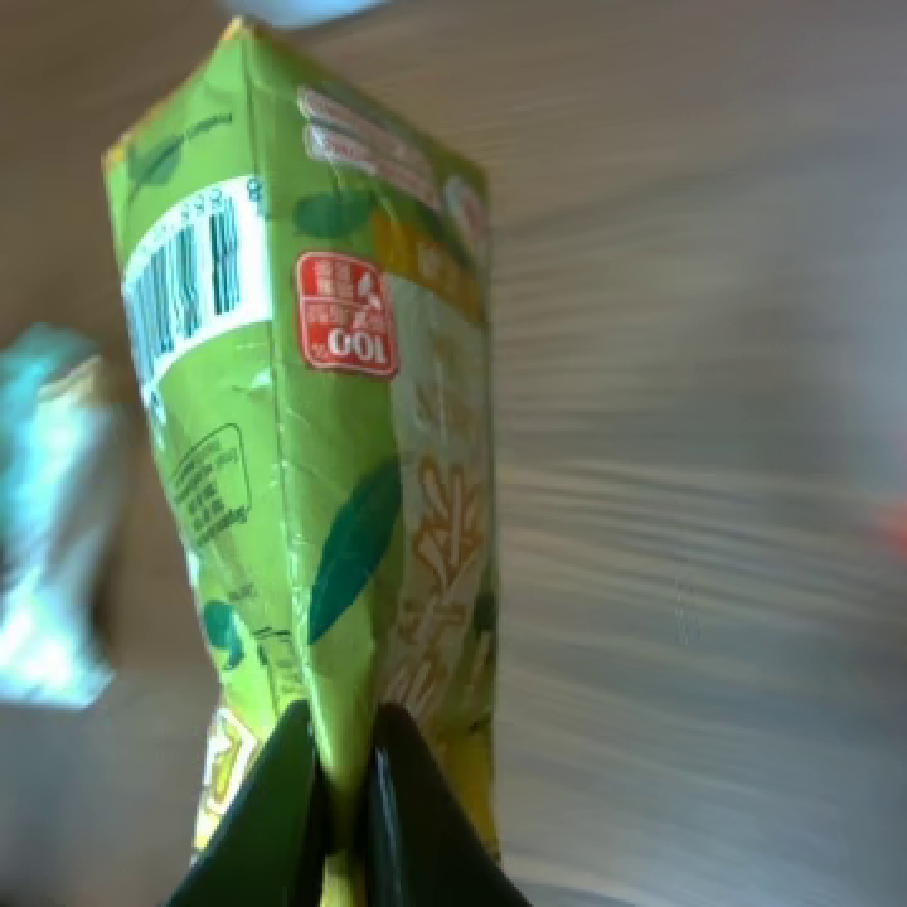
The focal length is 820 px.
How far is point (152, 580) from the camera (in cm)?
47.8
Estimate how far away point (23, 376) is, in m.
0.54
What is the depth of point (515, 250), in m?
0.33
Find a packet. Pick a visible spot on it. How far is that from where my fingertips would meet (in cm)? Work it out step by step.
Where the fingertips would meet: at (343, 749), depth ≈ 9.5 cm
Packet: at (298, 212), depth ≈ 9.2 cm
Ahead = object depth - fingertip depth = 9.2 - 9.5 = -0.3 cm
Right of the fingertips ≈ -0.5 cm
Down from the fingertips ≈ -6.1 cm
Distance = √(ahead² + right² + down²) = √((-0.3)² + (-0.5)² + (-6.1)²) = 6.1 cm
